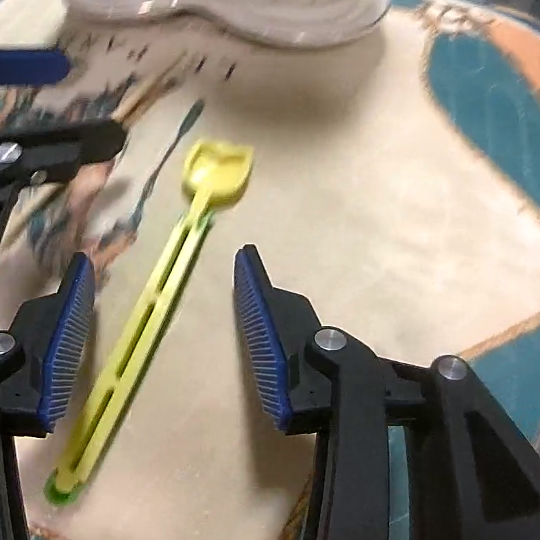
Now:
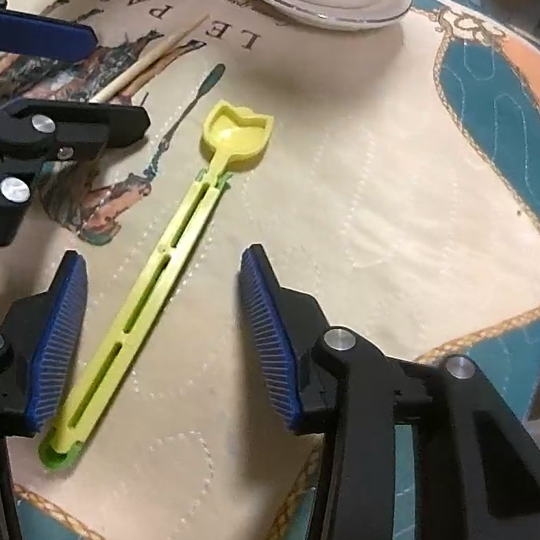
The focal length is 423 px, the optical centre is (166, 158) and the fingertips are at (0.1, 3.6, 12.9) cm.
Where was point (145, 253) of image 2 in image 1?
[133, 300]
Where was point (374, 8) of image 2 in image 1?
[349, 18]
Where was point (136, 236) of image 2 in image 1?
[124, 285]
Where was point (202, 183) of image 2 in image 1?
[184, 226]
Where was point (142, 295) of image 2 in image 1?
[131, 339]
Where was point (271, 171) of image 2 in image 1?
[254, 203]
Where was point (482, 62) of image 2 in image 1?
[470, 54]
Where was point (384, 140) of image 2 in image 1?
[369, 154]
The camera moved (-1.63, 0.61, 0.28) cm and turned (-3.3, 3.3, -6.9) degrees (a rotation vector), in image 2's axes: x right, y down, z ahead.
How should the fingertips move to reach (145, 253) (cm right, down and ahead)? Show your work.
Same point in image 1: (133, 300)
Lens distortion: small
With the camera's turn undone = (133, 300) rotated by (3.3, -3.3, 6.9) degrees = (94, 268)
Parallax in x = 94 - 145 = -51 px
Pixels from centre = 94 - 166 = -72 px
Depth = (focal length × move right - pixels from centre × move ahead) / parallax = (423 × (-1.63) - (-72) × 0.28) / (-51) = (-689.49 - (-20.16)) / (-51) = -669.33 / (-51) = 13.1 cm
Right of the camera = (x - centre x) × depth / focal length = (145 - 166) × 13.1 / 423 = -0.7 cm
Down from the camera = (y - centre y) × depth / focal length = (253 - 158) × 13.1 / 423 = 2.9 cm
Offset = (right, down, depth) - fingertips = (-0.7, 2.9, 13.1) - (0.1, 3.6, 12.9) = (-0.8, -0.7, 0.2) cm
Between the fingers? yes
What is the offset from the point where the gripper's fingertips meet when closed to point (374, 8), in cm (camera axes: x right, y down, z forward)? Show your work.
Same point in image 1: (349, 18)
Lens distortion: too large to triangulate
Depth ≈ 16.9 cm
Right of the camera ≈ 9.6 cm
Down from the camera ≈ -6.9 cm
Offset = (right, down, depth) - fingertips = (9.6, -6.9, 16.9) - (0.1, 3.6, 12.9) = (9.5, -10.5, 4.0) cm
Between the fingers? no
